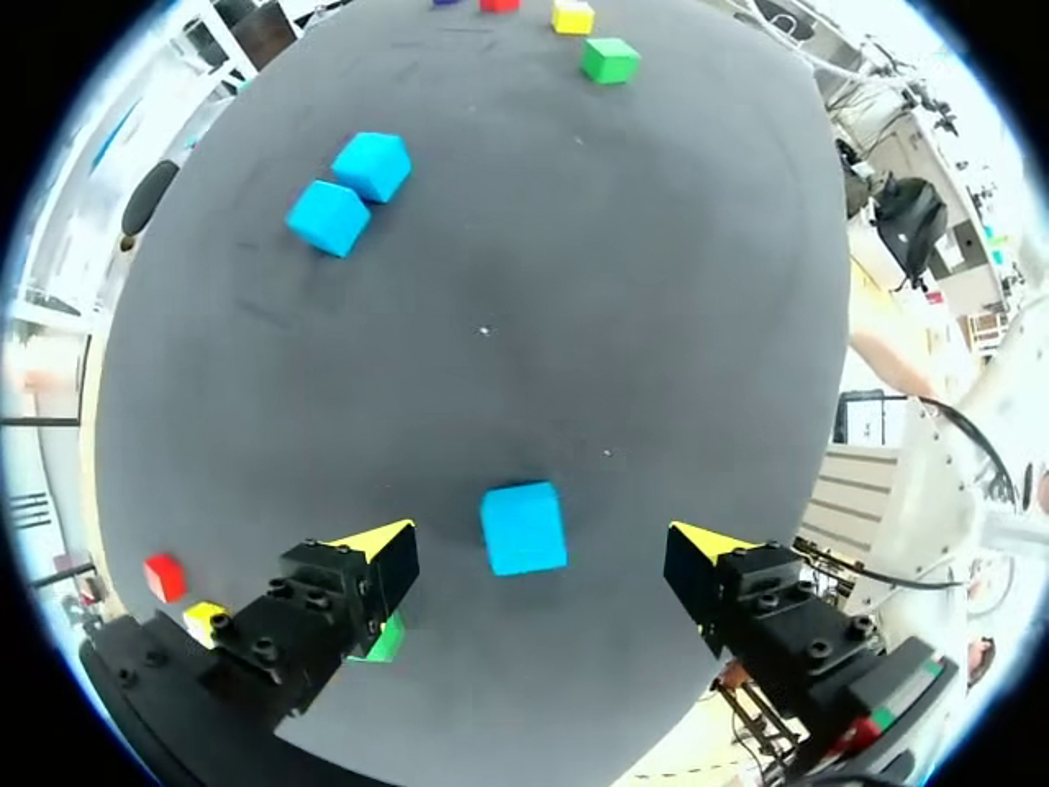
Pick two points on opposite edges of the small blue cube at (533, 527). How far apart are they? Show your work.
Actual size: about 3.0 cm
Endpoints: (484, 535), (562, 523)
Size in the image = sqrt((562 - 484)^2 + (535 - 523)^2) = 79 px
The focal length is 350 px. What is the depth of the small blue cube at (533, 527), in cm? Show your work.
Depth = focal length * actual size / size in the image = 350 * 3.0 / 79 = 13.3 cm
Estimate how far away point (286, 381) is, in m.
0.152
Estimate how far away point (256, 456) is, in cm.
14.8
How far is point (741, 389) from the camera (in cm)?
16.5
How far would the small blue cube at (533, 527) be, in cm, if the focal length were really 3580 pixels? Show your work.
Depth = focal length * actual size / size in the image = 3580 * 3.0 / 79 = 135.9 cm
